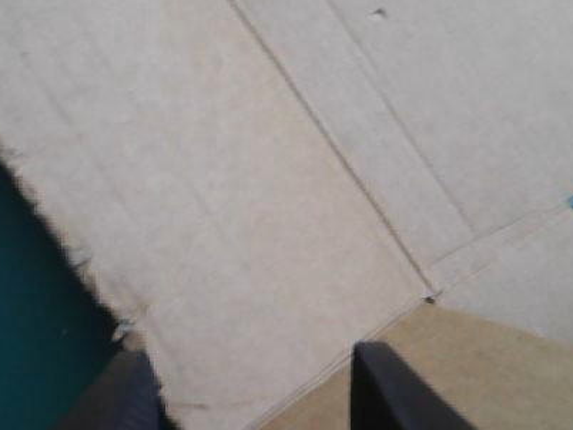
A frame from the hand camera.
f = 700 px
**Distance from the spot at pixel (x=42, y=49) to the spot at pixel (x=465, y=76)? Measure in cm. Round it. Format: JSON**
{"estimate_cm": 15}

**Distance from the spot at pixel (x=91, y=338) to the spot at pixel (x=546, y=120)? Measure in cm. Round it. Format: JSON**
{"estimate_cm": 17}

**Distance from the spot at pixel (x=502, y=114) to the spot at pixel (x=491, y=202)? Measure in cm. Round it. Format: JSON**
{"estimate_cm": 3}

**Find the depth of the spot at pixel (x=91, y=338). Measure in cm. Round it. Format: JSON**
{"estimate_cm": 23}

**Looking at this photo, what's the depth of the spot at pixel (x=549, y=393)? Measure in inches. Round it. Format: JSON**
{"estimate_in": 8}

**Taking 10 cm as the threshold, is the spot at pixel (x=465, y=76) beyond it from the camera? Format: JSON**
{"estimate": true}

